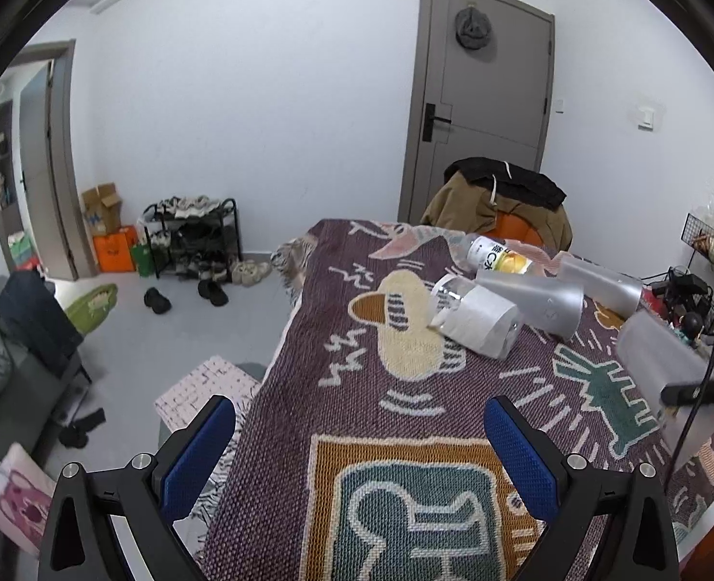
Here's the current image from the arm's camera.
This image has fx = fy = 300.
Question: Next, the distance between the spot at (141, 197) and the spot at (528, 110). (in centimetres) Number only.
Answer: 267

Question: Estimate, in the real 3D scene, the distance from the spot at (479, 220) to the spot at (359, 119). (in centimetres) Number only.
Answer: 93

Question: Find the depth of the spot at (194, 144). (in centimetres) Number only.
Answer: 152

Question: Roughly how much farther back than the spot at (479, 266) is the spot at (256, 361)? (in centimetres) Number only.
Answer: 81

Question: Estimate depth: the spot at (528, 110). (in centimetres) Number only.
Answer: 137

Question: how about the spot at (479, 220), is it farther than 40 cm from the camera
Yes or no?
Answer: Yes.

